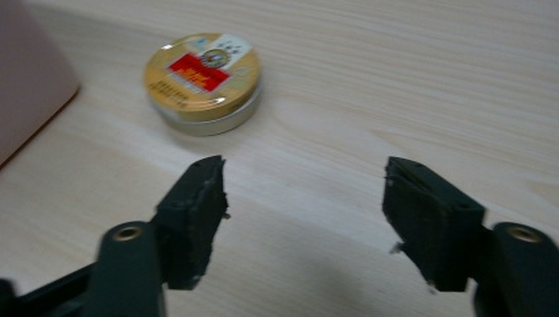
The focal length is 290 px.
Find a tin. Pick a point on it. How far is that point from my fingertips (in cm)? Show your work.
Where the fingertips would meet: pixel (301, 174), depth ≈ 11.2 cm
Tin: pixel (203, 82), depth ≈ 16.6 cm
Ahead = object depth − fingertip depth = 16.6 − 11.2 = 5.4 cm
Right of the fingertips ≈ -5.2 cm
Down from the fingertips ≈ -5.0 cm
Distance = √(ahead² + right² + down²) = √(5.4² + (-5.2)² + (-5.0)²) = 9.0 cm
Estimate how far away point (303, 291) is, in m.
0.127
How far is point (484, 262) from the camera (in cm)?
6.6
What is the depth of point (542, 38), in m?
0.222
